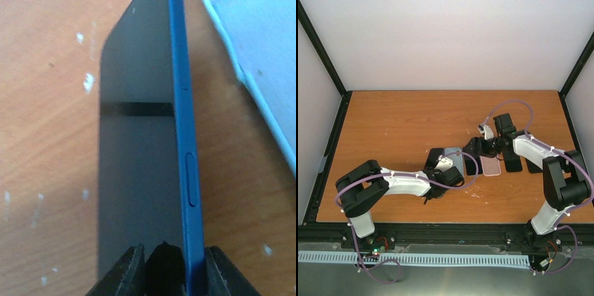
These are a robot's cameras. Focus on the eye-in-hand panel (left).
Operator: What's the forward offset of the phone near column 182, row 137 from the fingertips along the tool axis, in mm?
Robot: 13 mm
